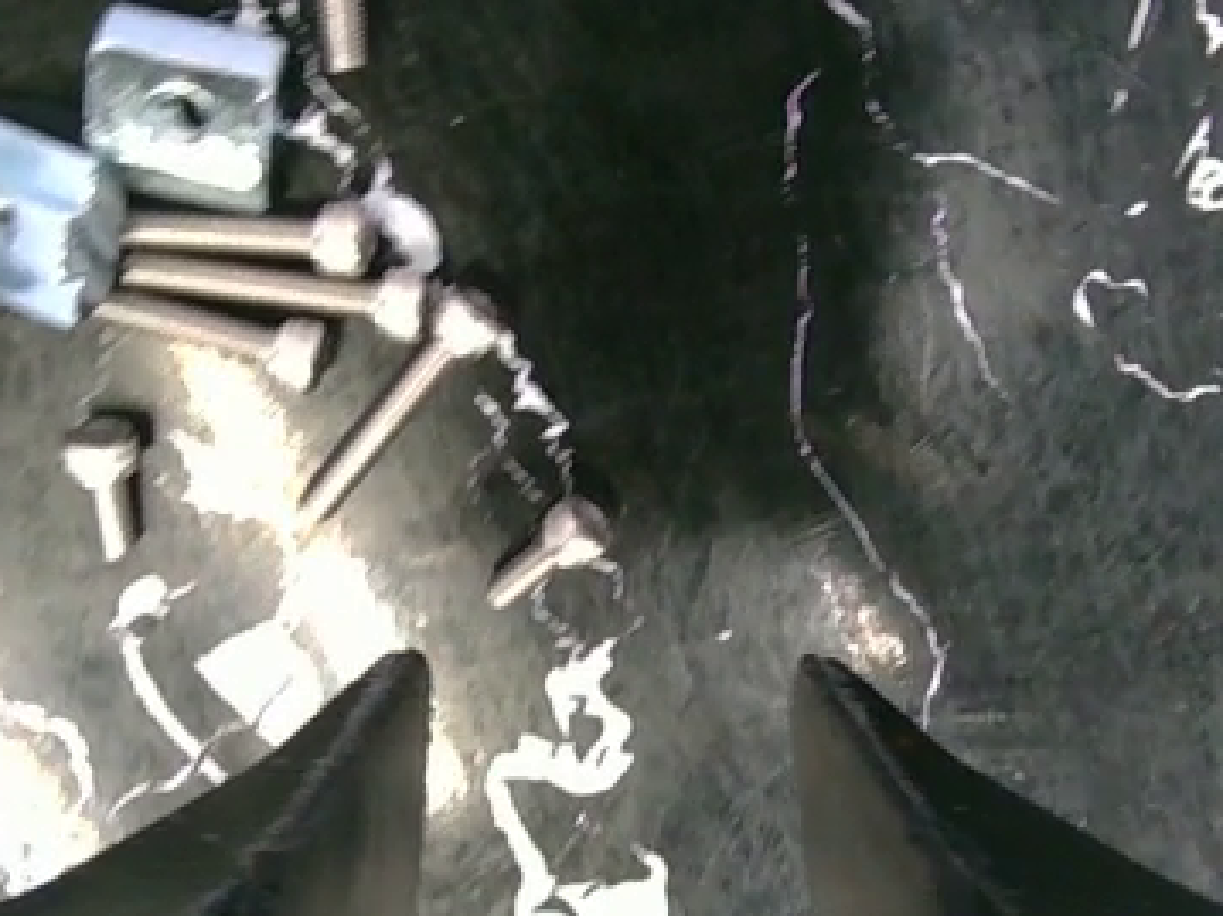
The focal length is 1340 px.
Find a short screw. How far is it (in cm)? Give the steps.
Pixel: (577, 529)
Endpoints: (503, 570), (606, 516)
Size in pixels = sqrt((606 - 503)^2 + (570 - 516)^2) = 116 px
True size: about 1.5 cm
Depth = focal length * true size / size in pixels = 1340 * 1.5 / 116 = 17.3 cm
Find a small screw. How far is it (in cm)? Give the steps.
Pixel: (107, 444)
Endpoints: (98, 535), (103, 416)
Size in pixels = sqrt((103 - 98)^2 + (535 - 416)^2) = 119 px
True size: about 1.5 cm
Depth = focal length * true size / size in pixels = 1340 * 1.5 / 119 = 16.9 cm
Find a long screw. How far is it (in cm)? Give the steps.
Pixel: (393, 301)
Endpoints: (135, 255), (424, 308)
Size in pixels = sqrt((424 - 135)^2 + (308 - 255)^2) = 294 px
True size: about 3.4 cm
Depth = focal length * true size / size in pixels = 1340 * 3.4 / 294 = 15.5 cm
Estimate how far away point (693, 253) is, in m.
0.16
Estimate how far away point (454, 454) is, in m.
0.17
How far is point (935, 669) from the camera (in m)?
0.18
